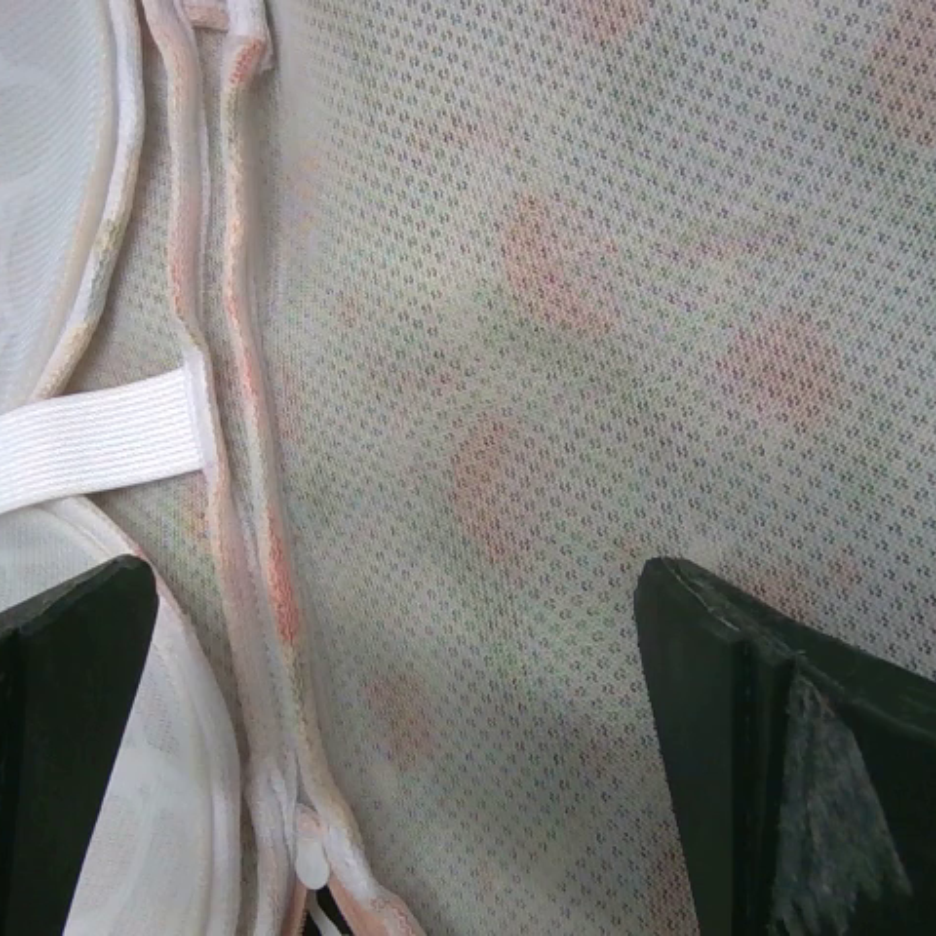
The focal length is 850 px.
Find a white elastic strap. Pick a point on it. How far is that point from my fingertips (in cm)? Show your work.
Where the fingertips would meet: at (392, 574), depth ≈ 14.9 cm
White elastic strap: at (102, 439), depth ≈ 18.3 cm
Forward = object depth - fingertip depth = 18.3 - 14.9 = 3.4 cm
Right of the fingertips ≈ -6.5 cm
Down from the fingertips ≈ -2.5 cm
Total distance = √(forward² + right² + down²) = √(3.4² + (-6.5)² + (-2.5)²) = 7.7 cm
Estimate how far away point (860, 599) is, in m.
0.139
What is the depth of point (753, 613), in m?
0.112
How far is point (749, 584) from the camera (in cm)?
14.6
